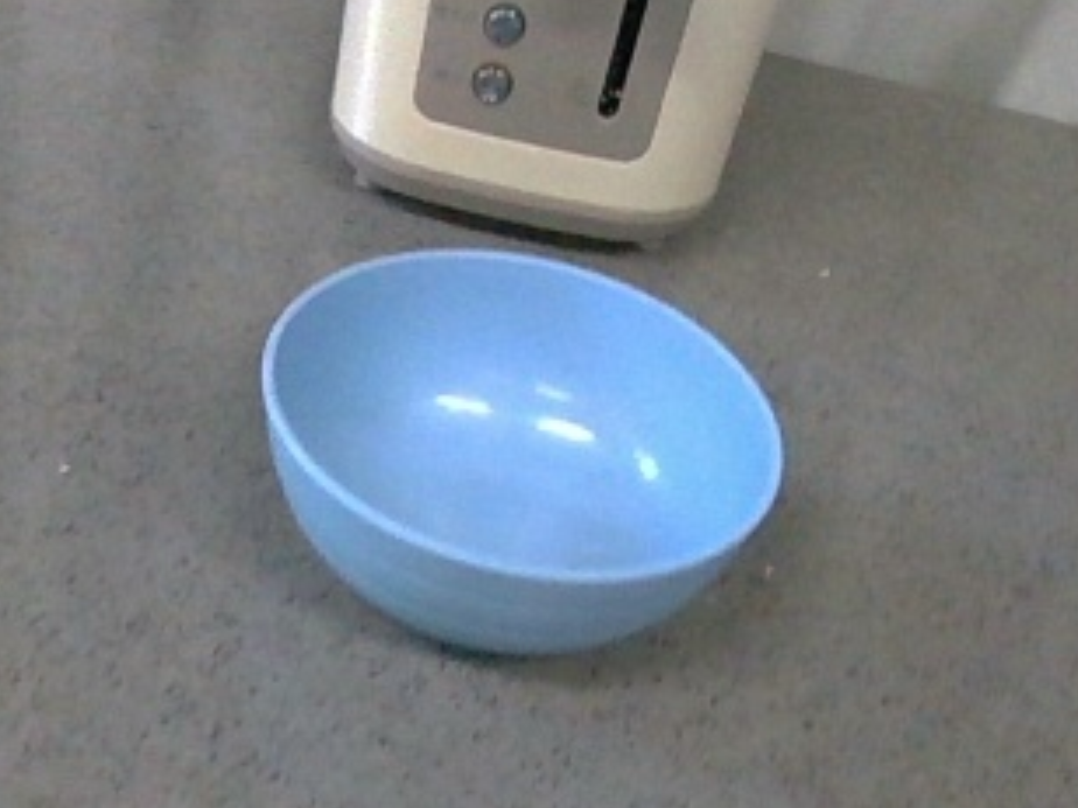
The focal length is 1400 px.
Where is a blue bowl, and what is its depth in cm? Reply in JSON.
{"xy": [526, 456], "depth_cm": 42.6}
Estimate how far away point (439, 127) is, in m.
0.515
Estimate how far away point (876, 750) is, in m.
0.371
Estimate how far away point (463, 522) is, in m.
0.407
